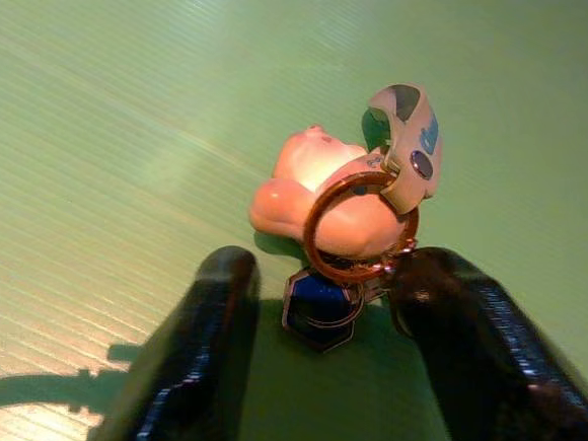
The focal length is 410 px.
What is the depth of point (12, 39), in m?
0.12
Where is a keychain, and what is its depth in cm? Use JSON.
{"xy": [336, 197], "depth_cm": 9.4}
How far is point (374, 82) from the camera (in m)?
0.15
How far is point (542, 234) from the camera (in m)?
0.14
